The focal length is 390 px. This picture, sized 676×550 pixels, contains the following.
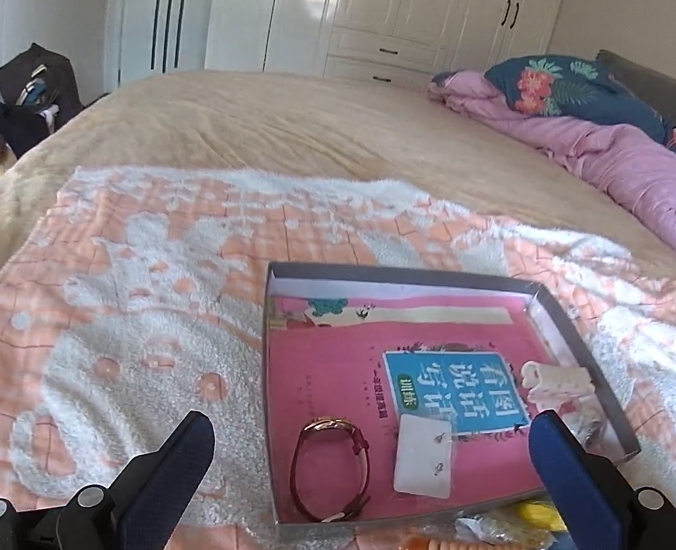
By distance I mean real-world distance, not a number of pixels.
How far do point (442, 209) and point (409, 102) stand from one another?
1066 mm

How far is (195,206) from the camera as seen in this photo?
0.477m

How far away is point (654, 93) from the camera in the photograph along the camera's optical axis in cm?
127.2

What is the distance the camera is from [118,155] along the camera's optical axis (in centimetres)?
59.1

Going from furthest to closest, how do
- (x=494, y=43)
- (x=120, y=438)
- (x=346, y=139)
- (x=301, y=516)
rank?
(x=494, y=43) > (x=346, y=139) > (x=120, y=438) > (x=301, y=516)

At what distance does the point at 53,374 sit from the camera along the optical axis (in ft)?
0.792

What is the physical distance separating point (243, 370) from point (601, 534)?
0.888ft

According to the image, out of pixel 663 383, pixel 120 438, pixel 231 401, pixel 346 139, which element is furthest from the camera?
pixel 346 139

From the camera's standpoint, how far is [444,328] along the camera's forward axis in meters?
0.365

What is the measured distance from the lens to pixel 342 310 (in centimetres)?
36.0

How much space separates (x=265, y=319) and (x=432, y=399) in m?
0.145

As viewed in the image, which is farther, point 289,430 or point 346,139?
point 346,139

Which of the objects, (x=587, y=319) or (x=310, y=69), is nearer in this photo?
(x=587, y=319)

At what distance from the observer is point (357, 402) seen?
0.282 meters

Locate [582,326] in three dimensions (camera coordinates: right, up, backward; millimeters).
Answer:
(299, -57, -405)

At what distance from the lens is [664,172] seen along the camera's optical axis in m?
0.822

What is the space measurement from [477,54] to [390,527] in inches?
114.43

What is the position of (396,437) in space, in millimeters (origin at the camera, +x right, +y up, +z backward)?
(42, -118, -264)

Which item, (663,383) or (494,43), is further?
(494,43)

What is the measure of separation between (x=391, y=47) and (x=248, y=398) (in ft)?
8.561

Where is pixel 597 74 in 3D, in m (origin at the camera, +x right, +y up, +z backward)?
(0.931, 0.775, -1.063)

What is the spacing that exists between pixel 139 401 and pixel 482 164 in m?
0.888

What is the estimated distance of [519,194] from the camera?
30.07 inches
